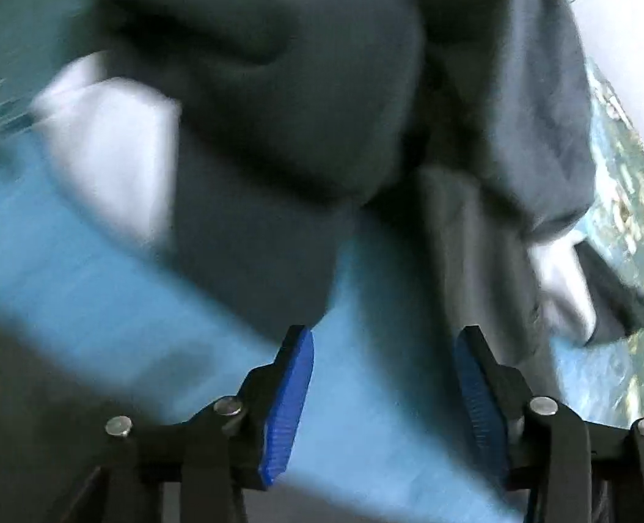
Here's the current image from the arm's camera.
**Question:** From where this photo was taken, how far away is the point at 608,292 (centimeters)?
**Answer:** 30 centimeters from the camera.

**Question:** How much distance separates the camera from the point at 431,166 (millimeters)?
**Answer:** Roughly 196 millimeters.

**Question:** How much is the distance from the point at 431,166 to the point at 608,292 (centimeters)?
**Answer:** That's roughly 27 centimeters.

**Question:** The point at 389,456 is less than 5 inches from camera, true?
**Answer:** No.

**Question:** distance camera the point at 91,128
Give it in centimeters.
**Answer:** It's about 13 centimeters away.

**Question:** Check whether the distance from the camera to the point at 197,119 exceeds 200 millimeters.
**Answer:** No.

